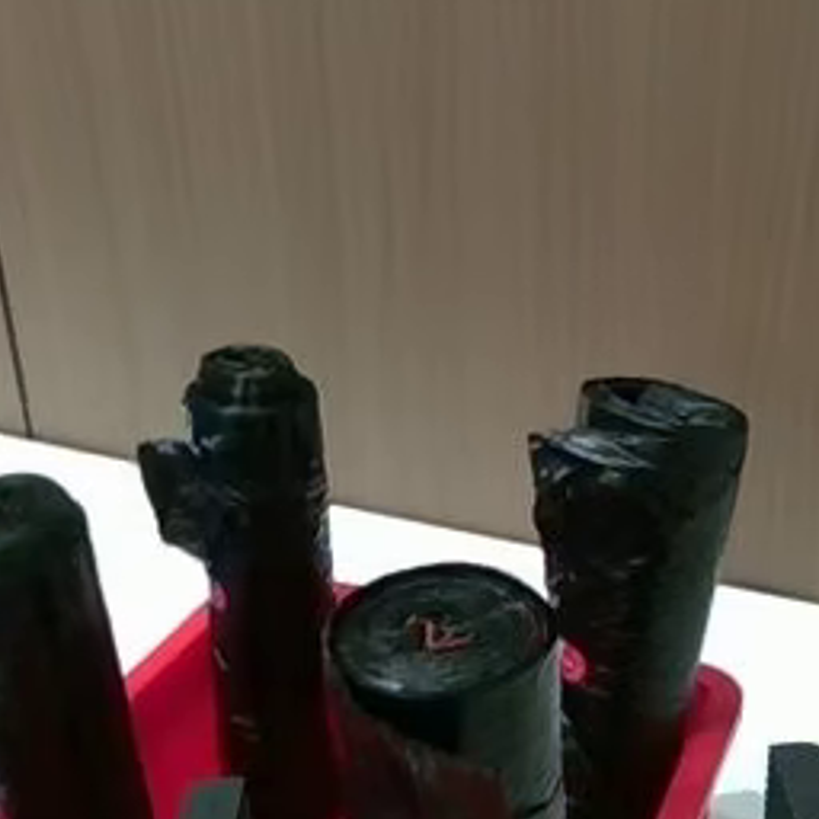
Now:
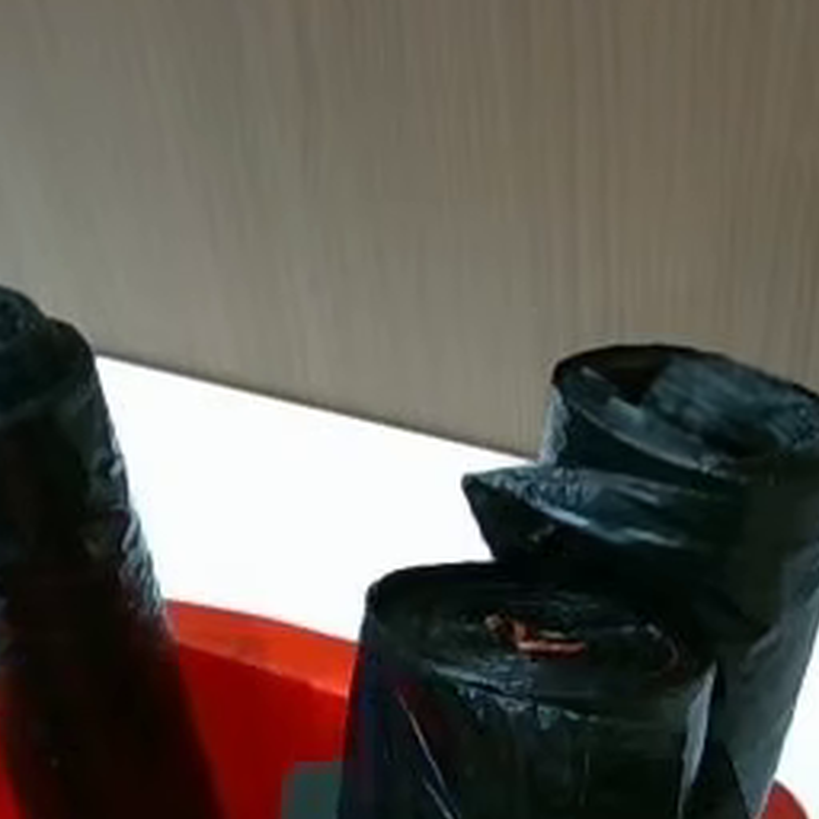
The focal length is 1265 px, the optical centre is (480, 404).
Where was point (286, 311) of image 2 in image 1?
[354, 435]
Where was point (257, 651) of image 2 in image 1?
hidden
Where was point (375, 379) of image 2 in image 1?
[419, 487]
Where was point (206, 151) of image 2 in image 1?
[305, 314]
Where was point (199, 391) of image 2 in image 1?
hidden
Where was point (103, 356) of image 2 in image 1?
hidden
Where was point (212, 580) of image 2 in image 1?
hidden
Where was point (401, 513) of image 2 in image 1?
hidden
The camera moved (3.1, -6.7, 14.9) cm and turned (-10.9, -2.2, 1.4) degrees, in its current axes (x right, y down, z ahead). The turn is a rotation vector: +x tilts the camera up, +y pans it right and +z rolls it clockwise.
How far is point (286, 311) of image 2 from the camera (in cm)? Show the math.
Same point in image 1: (354, 435)
Lens distortion: small
Corrected for the turn = (354, 435) rotated by (10.9, 2.2, -1.4) degrees = (400, 195)
Parallax in y = 195 - 311 = -116 px
Pixels from centre = 195 - 404 = -209 px
Depth = (focal length * move down - pixels from centre * move ahead) / parallax = (1265 * (-6.7) - (-209) * 14.9) / (-116) = (-8475.5 - (-3114.1)) / (-116) = -5361.4 / (-116) = 46.2 cm
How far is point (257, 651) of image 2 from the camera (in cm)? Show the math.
Same point in image 1: hidden, so can't triangulate
Depth: about 27.4 cm
